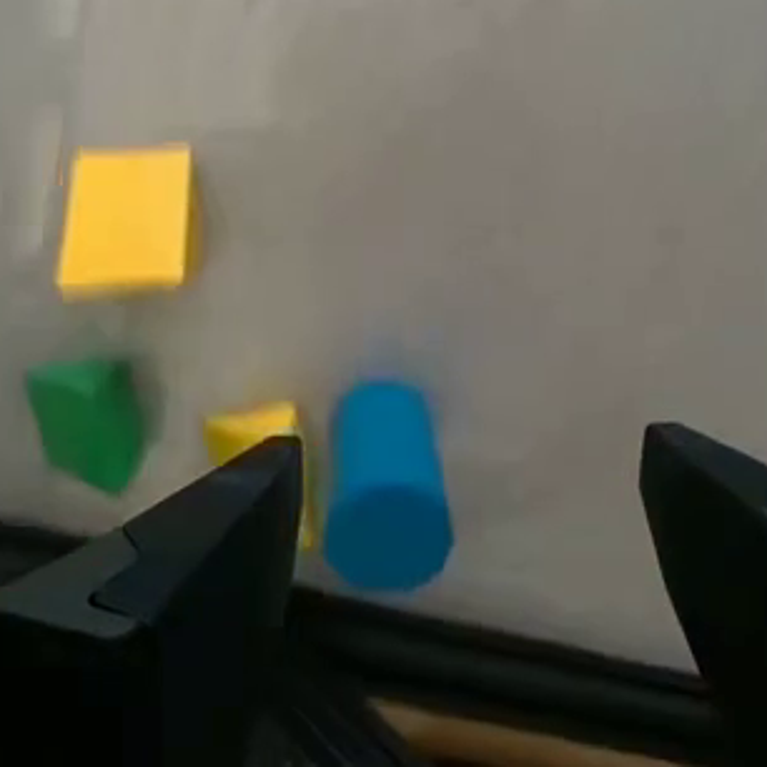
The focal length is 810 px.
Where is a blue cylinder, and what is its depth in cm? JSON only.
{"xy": [387, 482], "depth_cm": 18.0}
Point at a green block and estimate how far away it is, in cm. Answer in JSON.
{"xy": [83, 417], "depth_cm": 21.7}
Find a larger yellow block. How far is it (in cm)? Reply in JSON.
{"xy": [126, 219], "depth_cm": 19.9}
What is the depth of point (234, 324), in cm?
22.6
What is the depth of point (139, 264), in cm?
19.3
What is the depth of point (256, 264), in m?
0.221
